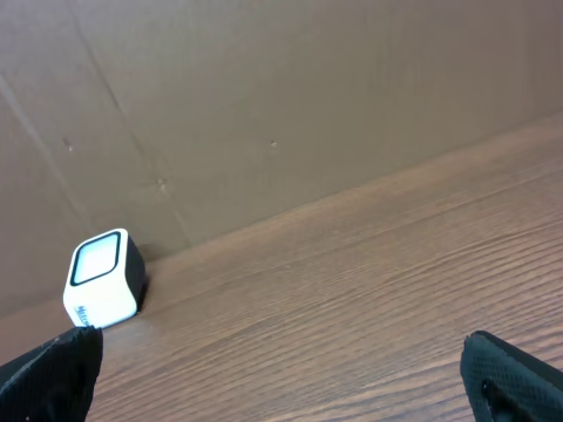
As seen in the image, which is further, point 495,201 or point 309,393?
point 495,201

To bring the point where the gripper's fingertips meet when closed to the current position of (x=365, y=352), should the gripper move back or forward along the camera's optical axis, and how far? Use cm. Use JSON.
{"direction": "forward", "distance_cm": 23.5}

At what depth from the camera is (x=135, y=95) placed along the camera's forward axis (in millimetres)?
567

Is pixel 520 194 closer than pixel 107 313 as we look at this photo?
Yes

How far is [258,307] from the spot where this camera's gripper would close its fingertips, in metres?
0.354

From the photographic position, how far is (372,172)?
647mm

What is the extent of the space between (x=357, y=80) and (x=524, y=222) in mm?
315

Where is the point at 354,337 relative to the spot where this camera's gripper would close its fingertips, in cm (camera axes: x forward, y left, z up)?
(25.6, -6.8, -8.2)

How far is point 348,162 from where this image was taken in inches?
25.07

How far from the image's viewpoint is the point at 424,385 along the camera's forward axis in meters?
0.285

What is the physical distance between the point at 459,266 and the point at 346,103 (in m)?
0.322

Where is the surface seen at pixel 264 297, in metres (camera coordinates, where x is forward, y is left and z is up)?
(0.455, 0.020, -0.103)

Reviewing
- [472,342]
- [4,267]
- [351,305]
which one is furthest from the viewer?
[4,267]

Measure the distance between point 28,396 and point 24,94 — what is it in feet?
2.038

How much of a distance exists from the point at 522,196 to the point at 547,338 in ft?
0.731

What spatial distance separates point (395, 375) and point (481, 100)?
50.2cm

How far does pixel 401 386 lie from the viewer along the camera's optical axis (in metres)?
0.290

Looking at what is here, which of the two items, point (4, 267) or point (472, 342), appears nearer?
point (472, 342)

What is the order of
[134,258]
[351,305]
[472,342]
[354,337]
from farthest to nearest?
1. [134,258]
2. [351,305]
3. [354,337]
4. [472,342]

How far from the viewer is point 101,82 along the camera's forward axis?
1.827 ft

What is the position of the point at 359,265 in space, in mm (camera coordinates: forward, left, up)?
(444, -91, -64)

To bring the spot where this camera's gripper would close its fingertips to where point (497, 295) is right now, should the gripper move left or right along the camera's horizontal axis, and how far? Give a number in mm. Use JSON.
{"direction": "right", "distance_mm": 191}

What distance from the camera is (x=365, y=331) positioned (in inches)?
13.87

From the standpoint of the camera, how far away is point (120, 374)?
419 millimetres

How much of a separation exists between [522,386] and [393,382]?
0.813 feet

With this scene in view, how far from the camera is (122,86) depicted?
22.08 inches

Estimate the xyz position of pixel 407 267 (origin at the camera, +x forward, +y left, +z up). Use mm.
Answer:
(412, -137, -62)
